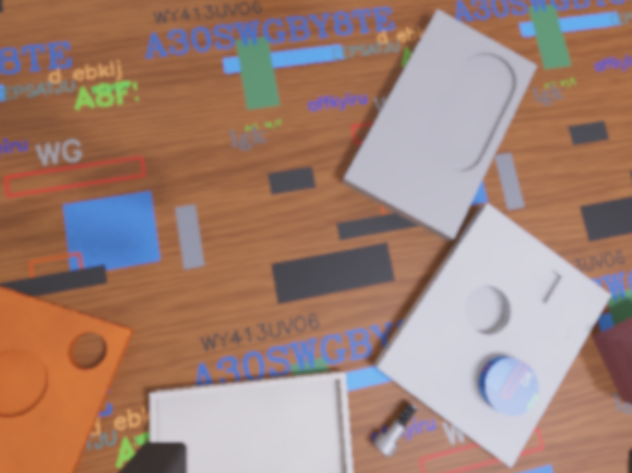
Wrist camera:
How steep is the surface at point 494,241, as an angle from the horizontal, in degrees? 0
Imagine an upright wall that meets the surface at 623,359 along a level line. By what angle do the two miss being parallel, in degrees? 0
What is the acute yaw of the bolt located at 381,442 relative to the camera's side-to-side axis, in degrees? 50
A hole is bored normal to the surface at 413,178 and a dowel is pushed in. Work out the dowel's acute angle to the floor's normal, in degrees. 0
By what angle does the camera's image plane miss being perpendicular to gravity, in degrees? 8
